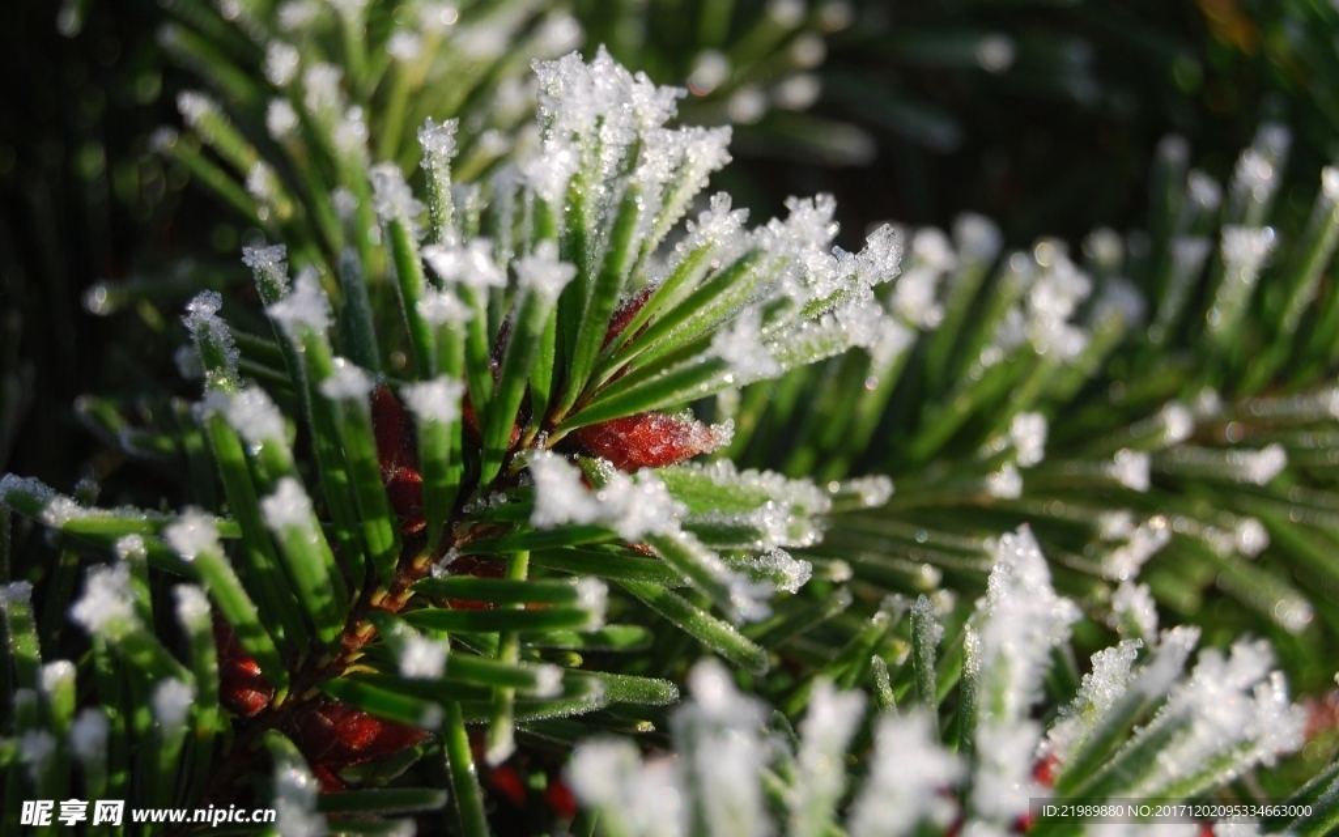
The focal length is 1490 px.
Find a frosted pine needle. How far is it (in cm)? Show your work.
Pixel: (1093, 699)
Edge pixels: (1051, 755), (1135, 638)
Span in pixels = sqrt((1135 - 1051)**2 + (755 - 638)**2) = 144 px
True span ~ 1.1 cm
Distance = focal length * true span / span in pixels = 1490 * 1.1 / 144 = 11.4 cm
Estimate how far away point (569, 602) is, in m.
0.104
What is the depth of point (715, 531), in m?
0.110
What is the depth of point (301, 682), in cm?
11.8
